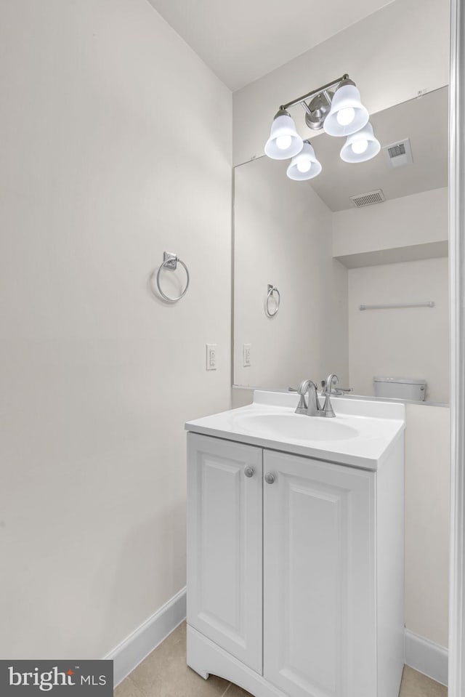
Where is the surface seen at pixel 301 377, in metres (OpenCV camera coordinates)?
(0.30, 0.13, 1.50)

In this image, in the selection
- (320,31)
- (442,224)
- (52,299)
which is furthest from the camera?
(320,31)

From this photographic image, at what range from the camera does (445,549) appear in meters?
1.16

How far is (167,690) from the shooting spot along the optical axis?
1.12 m

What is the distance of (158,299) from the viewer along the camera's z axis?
4.35 feet

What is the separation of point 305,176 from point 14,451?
1484 mm

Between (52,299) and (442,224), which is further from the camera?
(442,224)

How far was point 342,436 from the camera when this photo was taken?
121cm

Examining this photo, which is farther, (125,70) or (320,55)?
(320,55)

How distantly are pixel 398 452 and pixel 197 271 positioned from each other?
1.05 meters

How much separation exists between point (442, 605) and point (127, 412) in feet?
4.15

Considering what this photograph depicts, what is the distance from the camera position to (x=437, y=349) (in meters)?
1.19

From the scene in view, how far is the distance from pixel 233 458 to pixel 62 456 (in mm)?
510

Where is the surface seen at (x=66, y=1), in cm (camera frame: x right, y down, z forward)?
(-49, -104, 102)

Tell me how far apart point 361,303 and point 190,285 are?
2.33 feet

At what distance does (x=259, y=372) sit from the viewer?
1.66 metres

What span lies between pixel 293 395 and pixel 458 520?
1.16 m

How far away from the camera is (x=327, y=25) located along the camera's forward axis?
137cm

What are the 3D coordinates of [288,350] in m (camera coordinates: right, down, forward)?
(0.25, 0.01, 1.57)

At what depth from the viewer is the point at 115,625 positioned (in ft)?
3.75

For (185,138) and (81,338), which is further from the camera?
(185,138)

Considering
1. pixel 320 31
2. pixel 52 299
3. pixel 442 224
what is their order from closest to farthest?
pixel 52 299 < pixel 442 224 < pixel 320 31

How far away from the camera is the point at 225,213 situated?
170 cm
